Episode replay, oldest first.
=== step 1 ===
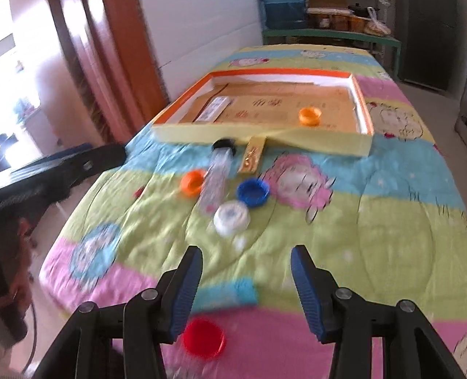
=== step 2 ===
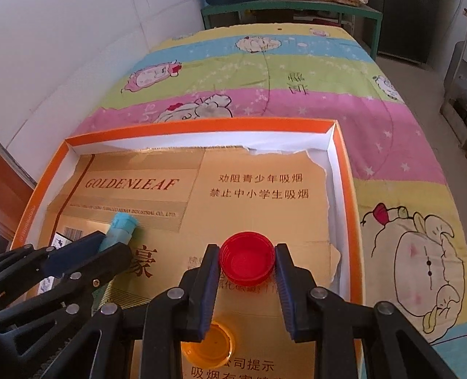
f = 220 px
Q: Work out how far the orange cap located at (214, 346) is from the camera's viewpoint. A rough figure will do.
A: 4 in.
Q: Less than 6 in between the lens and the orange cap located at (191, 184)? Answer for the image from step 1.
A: Nope.
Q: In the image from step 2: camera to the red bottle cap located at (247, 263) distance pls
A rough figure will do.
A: 5 in.
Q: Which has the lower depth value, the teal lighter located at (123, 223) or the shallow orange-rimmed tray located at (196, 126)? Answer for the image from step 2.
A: The teal lighter.
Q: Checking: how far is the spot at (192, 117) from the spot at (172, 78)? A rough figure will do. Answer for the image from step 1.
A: 8 in.
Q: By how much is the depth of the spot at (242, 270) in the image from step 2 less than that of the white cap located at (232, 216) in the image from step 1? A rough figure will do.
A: 3 in.
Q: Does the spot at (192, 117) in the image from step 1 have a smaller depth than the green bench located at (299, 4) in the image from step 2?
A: Yep.
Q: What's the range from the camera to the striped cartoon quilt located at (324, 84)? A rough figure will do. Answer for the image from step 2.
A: 10 in.
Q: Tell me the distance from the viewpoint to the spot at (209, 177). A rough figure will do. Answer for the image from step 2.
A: 7 in.
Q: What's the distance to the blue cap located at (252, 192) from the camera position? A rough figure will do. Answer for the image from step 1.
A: 9 in.
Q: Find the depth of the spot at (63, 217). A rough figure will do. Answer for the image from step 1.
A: 41 in.
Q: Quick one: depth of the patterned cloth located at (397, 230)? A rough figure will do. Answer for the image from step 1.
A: 6 in.
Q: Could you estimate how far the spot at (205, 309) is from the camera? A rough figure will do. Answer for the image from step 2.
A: 3 in.
